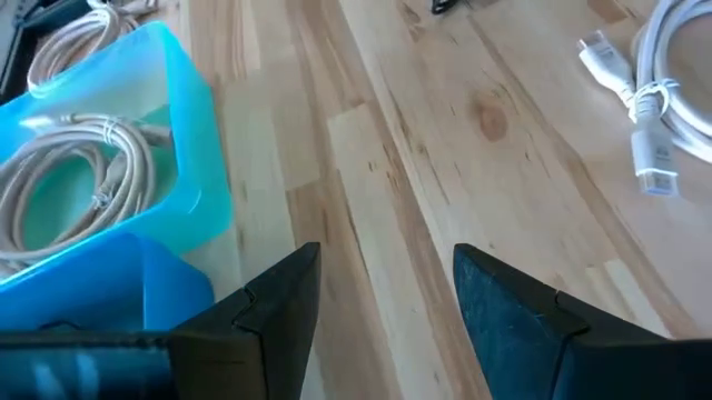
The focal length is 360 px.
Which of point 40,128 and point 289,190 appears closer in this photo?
point 289,190

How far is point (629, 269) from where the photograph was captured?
7.33 inches

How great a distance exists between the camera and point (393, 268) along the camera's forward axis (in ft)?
0.736

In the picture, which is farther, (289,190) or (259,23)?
(259,23)

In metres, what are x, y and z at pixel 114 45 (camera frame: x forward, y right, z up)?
(0.298, -0.204, 0.132)

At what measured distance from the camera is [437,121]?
25.8 cm

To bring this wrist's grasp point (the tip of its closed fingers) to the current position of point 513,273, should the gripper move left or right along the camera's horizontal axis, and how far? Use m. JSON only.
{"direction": "right", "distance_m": 0.026}

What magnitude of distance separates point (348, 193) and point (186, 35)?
301mm

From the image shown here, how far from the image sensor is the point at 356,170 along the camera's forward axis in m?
0.262

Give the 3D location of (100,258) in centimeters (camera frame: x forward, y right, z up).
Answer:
(22.0, -15.9, -3.4)

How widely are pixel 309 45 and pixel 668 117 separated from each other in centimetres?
27.4

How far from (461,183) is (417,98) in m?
0.080

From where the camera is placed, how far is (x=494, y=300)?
0.079 metres

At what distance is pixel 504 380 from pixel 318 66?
0.974 feet

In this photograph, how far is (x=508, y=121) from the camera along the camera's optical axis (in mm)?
241

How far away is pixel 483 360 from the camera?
0.280 feet

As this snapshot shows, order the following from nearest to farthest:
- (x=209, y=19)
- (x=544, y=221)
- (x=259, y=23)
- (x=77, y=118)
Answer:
(x=544, y=221) → (x=77, y=118) → (x=259, y=23) → (x=209, y=19)

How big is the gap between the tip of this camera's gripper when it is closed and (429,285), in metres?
0.113

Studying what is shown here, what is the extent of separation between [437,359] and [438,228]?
0.250ft

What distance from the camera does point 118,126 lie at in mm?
299

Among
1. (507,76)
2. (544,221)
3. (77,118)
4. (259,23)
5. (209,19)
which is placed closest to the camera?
(544,221)

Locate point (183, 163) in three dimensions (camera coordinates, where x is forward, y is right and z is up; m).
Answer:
(0.224, -0.109, 0.025)

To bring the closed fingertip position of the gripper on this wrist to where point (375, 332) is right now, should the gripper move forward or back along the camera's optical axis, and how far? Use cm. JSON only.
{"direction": "forward", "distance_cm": 10.2}

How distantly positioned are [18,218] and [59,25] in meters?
0.352

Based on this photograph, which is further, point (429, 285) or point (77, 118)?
point (77, 118)

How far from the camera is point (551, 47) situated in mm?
254

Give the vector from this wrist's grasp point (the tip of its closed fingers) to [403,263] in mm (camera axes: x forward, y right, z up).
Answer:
(114, 18, -19)
